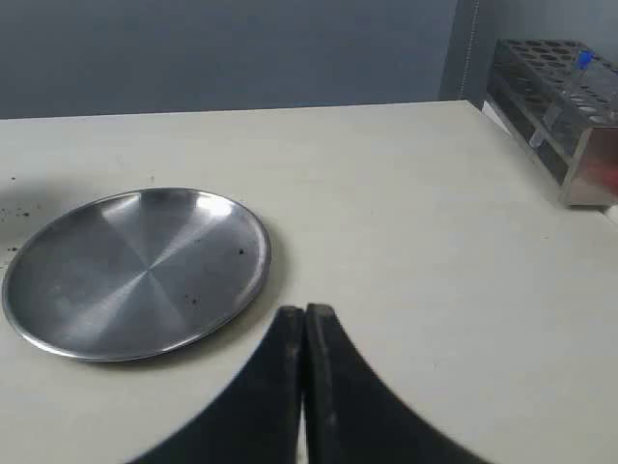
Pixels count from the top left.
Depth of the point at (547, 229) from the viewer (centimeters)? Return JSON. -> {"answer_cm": 45.2}
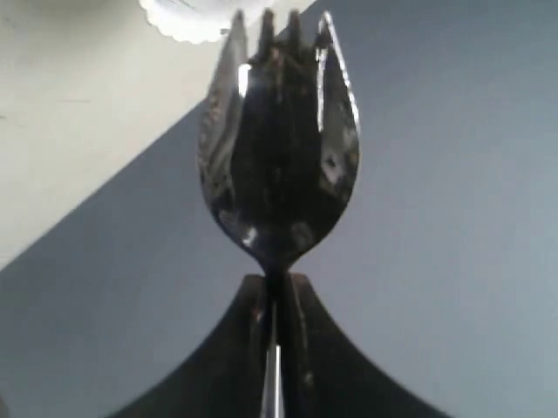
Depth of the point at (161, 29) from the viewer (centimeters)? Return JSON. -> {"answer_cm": 23.6}
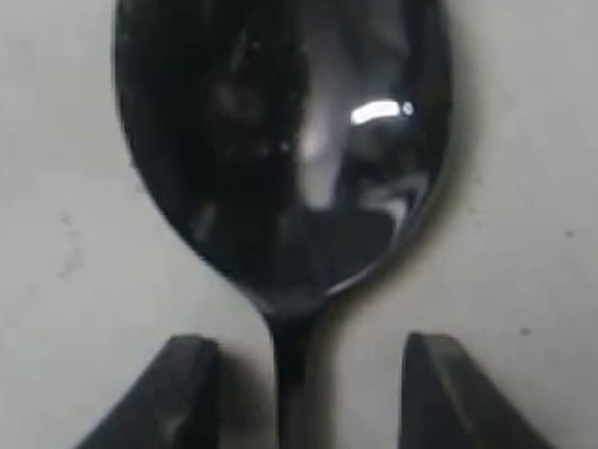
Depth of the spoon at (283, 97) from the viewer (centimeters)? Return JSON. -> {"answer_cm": 10.4}
